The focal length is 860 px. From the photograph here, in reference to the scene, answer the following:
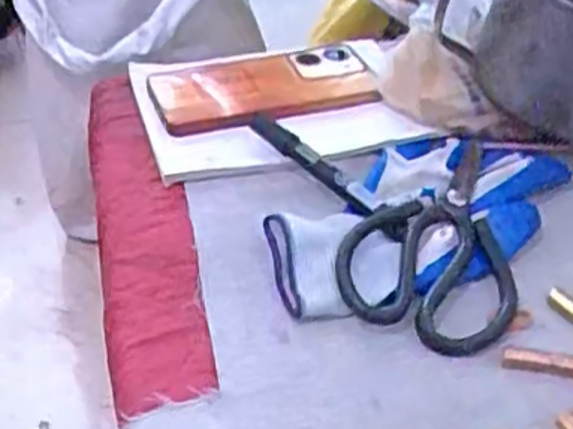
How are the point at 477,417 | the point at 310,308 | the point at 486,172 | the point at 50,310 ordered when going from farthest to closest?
the point at 50,310 → the point at 486,172 → the point at 310,308 → the point at 477,417

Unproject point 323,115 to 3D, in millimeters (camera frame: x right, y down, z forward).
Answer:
(25, -67, 588)

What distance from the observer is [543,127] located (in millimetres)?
550

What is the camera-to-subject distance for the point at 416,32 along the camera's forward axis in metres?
0.577

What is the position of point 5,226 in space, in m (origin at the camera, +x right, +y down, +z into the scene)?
(-0.400, 0.017, 1.211)

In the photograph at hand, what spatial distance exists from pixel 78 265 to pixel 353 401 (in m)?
0.737

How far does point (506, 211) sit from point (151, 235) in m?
0.208

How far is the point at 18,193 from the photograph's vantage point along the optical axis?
1214 millimetres

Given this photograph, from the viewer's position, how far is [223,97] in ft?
1.947

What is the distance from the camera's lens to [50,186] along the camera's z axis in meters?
1.145

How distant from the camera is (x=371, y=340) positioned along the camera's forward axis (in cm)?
45.6

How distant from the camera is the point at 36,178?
1185mm

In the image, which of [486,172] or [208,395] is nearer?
[208,395]

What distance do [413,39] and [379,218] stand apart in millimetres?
143

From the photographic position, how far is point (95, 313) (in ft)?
3.508

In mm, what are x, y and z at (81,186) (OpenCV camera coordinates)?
(-257, -36, 1071)

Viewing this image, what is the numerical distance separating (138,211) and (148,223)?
0.047 ft

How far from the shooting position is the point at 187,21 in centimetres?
91.8

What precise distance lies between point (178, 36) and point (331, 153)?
419mm

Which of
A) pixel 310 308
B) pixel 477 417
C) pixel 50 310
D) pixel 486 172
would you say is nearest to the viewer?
pixel 477 417

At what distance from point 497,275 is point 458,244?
0.027m

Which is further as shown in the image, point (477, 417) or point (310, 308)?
point (310, 308)

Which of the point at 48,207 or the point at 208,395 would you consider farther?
the point at 48,207
